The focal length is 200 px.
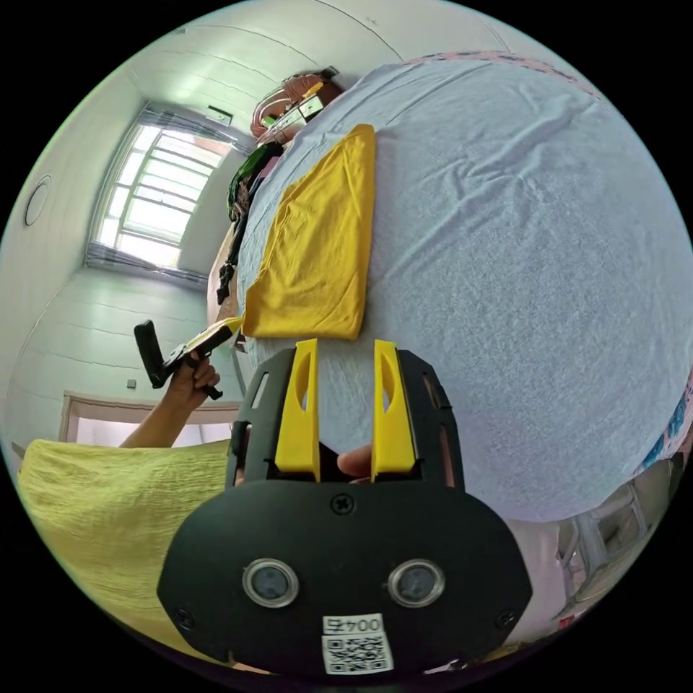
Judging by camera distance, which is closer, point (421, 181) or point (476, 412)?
point (476, 412)

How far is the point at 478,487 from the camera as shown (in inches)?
5.32

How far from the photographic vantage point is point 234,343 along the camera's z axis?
198.0 cm

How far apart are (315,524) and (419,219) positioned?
11.02 inches

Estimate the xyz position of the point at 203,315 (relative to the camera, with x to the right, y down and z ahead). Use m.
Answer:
(-2.266, -0.580, 2.713)

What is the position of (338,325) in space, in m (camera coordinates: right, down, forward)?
(-0.009, -0.033, 0.244)

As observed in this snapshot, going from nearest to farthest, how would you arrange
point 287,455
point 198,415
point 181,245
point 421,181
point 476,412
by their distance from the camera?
point 287,455, point 476,412, point 421,181, point 198,415, point 181,245

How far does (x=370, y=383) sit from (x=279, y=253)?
0.328 m

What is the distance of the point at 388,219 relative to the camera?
23.4 centimetres

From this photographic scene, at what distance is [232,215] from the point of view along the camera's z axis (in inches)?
57.59

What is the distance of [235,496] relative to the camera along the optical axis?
0.144 feet

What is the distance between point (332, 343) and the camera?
27.1 centimetres

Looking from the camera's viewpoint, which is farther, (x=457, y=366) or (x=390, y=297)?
(x=390, y=297)

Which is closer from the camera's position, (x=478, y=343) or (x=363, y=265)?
(x=478, y=343)

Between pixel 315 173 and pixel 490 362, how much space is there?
1.669ft

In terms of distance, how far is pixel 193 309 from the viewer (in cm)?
264.8

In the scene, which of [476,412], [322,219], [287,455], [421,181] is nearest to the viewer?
[287,455]

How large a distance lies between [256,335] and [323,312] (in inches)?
7.42

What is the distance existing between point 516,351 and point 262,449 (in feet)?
0.624

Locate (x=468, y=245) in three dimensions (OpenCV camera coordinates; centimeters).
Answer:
(12.4, -10.8, 16.5)

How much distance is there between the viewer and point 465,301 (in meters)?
0.167

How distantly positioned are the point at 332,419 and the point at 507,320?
0.229 metres

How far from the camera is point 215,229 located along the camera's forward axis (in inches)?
98.02
